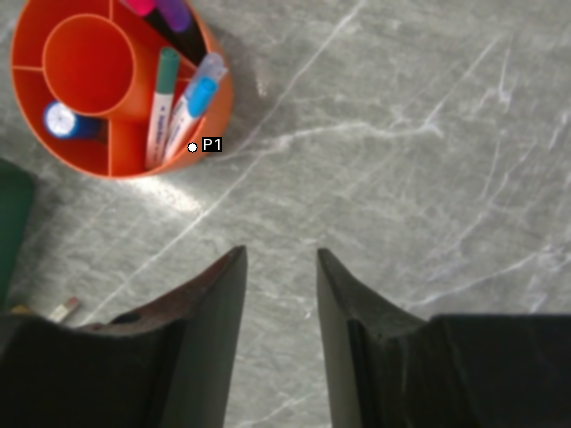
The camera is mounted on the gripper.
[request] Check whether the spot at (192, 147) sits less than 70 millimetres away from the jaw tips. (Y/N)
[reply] N
